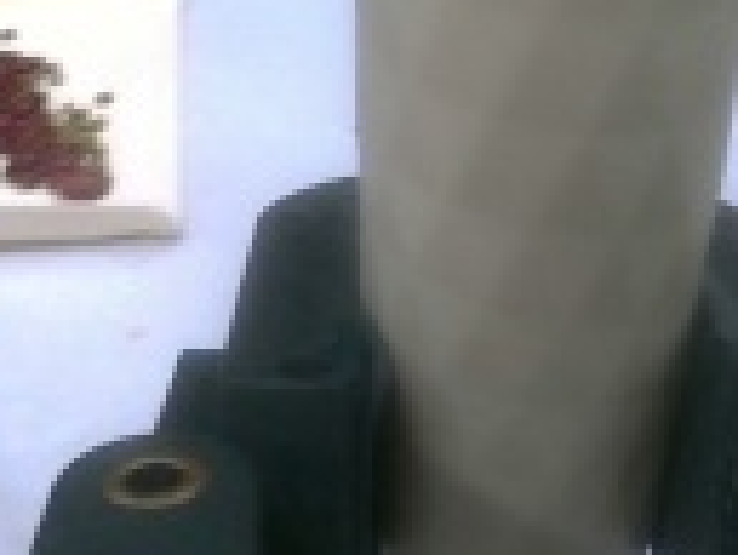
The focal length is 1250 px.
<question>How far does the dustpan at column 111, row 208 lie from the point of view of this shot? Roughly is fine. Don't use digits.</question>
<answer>Forty-one centimetres.</answer>
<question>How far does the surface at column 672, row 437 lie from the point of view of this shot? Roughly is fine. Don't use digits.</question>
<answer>Nine centimetres.</answer>
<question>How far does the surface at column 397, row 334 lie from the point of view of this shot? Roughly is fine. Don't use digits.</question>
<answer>Eight centimetres.</answer>
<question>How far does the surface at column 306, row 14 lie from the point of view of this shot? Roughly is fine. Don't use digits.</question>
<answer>Fifty-four centimetres.</answer>
